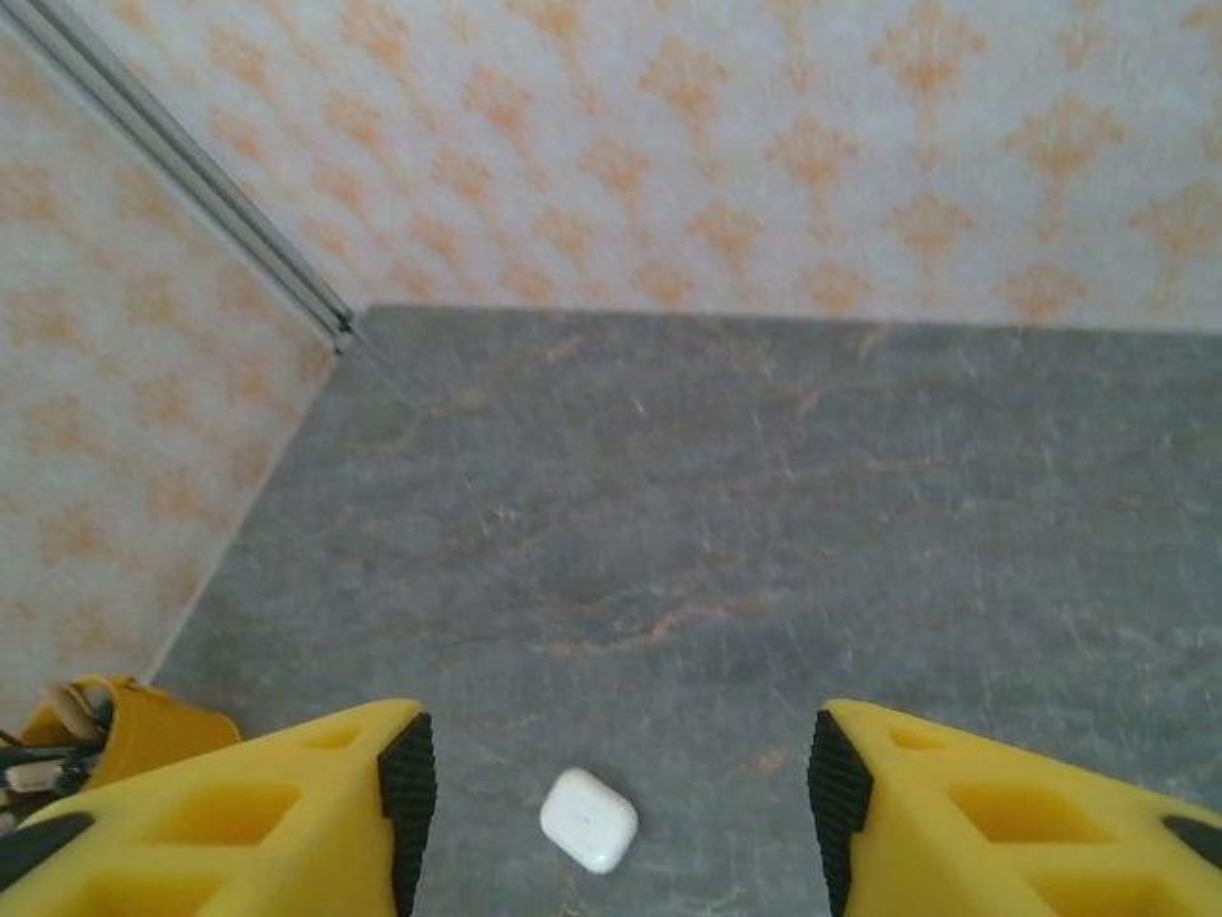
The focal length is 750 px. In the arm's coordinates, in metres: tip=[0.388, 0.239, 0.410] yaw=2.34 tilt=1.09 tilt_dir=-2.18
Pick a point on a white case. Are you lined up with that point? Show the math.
White case: at (587, 820)
Spot straight below the gripper: (875, 909)
Offset right in the picture ≈ -0.159 m
Offset up in the picture ≈ 0.050 m
Picture right, in the arm's axes = (cos(yaw), sin(yaw)) = (cos(2.34), sin(2.34)) = (-0.696, 0.718)
Picture up, in the arm's axes = (-sin(yaw), cos(yaw)) = (-0.718, -0.696)
Move = offset right × picture right + offset up × picture up = -0.159 × (-0.696, 0.718) + 0.050 × (-0.718, -0.696) = (0.075, -0.149) m
Target = tip + move = (0.388, 0.239) + (0.075, -0.149) = (0.463, 0.090) m
Distance to move = √(0.075² + (-0.149)²) = 0.167 m
Lined up (within 0.02 m)? 0.167 ≥ 0.02, so no
